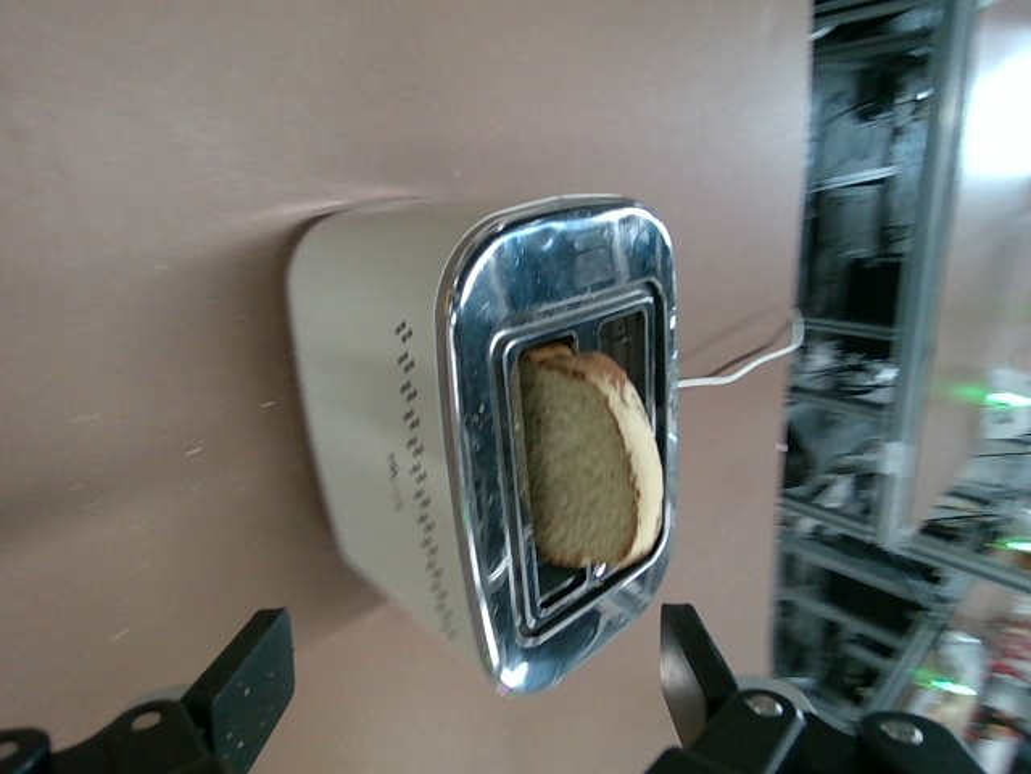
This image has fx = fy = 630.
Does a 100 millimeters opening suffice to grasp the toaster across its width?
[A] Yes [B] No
[B] No
